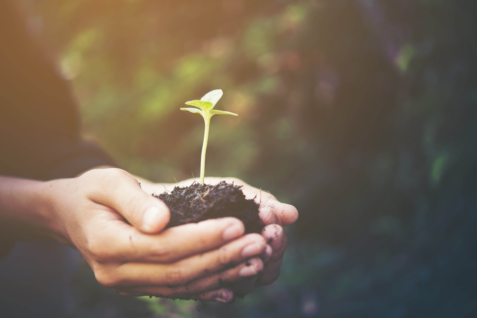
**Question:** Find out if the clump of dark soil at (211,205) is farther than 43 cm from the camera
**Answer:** No.

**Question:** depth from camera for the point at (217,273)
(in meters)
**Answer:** 0.206 m.

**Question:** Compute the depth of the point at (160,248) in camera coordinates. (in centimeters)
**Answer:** 19.8 cm.

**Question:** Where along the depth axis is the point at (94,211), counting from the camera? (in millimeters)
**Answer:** 231 mm.

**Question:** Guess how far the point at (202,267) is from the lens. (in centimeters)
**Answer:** 20.0 cm.

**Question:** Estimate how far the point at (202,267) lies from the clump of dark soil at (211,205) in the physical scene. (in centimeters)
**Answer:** 4.2 cm.

